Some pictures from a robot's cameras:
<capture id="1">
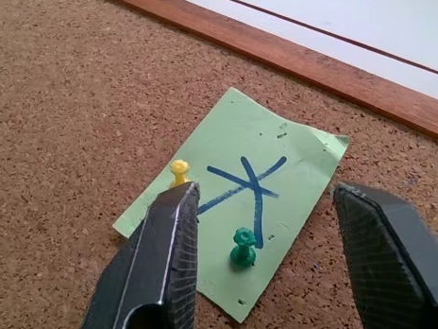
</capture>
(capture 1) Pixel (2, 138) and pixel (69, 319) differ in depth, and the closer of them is pixel (69, 319).
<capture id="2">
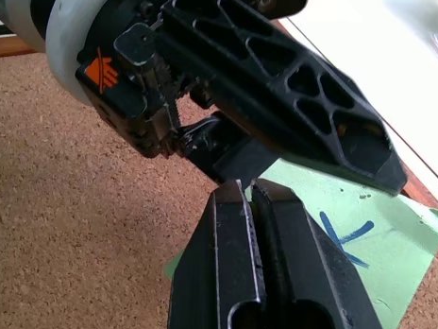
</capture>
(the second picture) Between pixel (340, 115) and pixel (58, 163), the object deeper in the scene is pixel (58, 163).
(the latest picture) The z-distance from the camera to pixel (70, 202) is 19 cm.
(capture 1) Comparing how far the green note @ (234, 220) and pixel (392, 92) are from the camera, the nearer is the green note @ (234, 220).
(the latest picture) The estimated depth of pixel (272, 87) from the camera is 10 cm.
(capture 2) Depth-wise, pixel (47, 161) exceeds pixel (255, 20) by 10 cm.
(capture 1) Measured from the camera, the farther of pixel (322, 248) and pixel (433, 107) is pixel (433, 107).
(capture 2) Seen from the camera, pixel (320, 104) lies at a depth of 10 cm.
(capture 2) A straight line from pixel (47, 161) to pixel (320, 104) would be 16 cm long.
